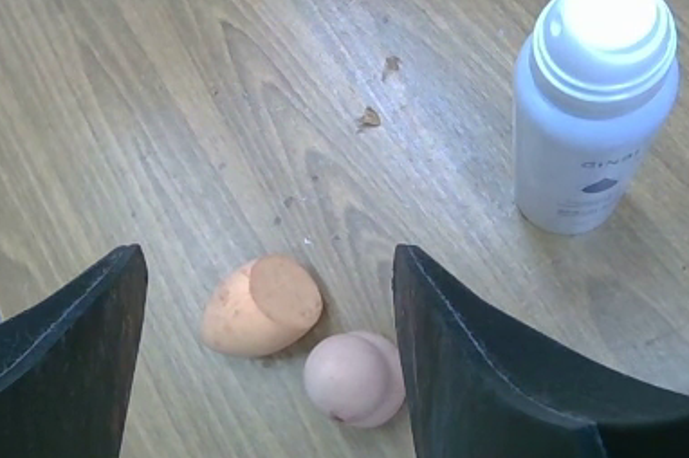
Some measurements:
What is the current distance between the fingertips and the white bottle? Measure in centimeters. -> 9.1
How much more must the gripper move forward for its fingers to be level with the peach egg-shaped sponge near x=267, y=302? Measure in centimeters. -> 6.6
